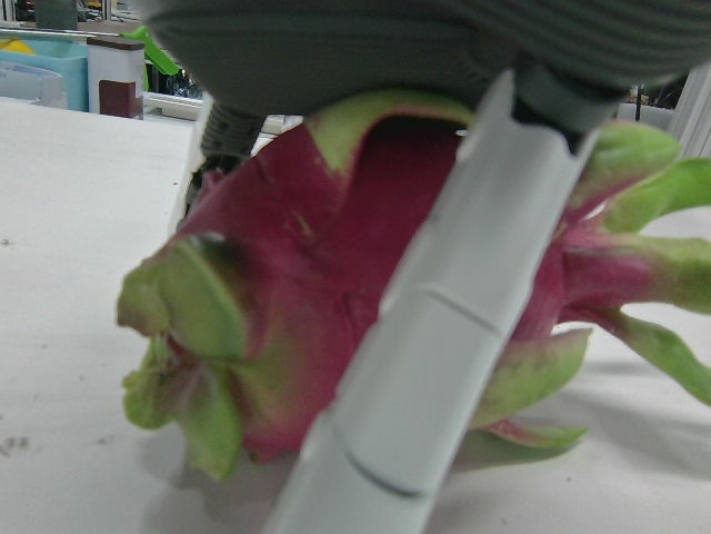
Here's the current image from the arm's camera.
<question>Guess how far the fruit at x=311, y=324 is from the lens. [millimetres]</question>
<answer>Around 103 millimetres.</answer>
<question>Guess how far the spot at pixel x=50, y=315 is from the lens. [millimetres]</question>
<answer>Around 199 millimetres.</answer>
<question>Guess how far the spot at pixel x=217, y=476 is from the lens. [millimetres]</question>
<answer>Around 120 millimetres.</answer>
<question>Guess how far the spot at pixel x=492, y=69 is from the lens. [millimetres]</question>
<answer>Around 79 millimetres.</answer>
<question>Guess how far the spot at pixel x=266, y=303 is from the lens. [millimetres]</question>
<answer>Around 101 millimetres.</answer>
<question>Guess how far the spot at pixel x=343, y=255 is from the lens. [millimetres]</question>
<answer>Around 101 millimetres.</answer>
